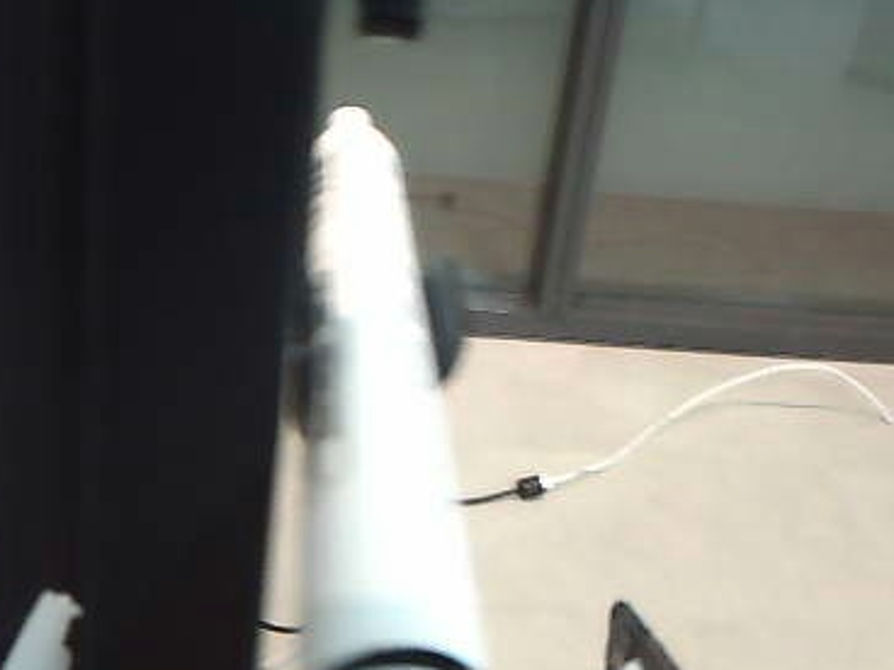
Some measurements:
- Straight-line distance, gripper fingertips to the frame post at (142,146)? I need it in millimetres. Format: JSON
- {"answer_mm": 46}
